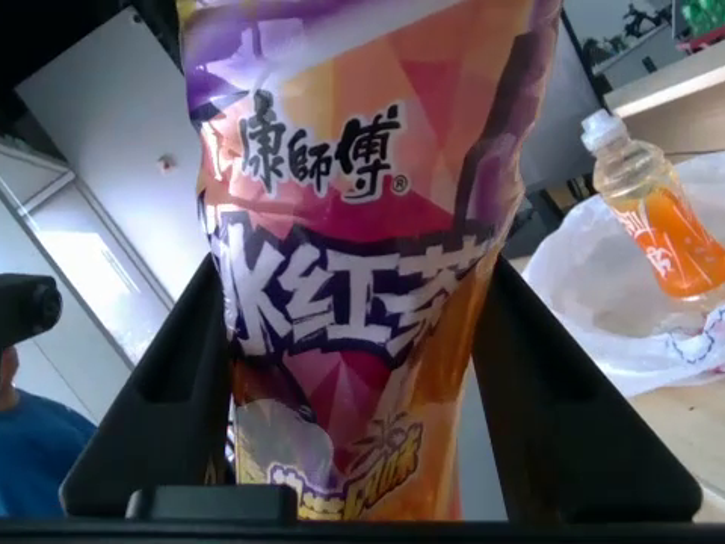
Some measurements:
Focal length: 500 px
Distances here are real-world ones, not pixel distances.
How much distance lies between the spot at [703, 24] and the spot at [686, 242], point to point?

Roughly 204.1 cm

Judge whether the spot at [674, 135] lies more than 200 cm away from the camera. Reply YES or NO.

NO

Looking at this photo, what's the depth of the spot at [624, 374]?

Roughly 51.9 cm

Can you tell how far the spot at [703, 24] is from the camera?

Roughly 207.4 cm

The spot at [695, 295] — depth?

Roughly 58.2 cm

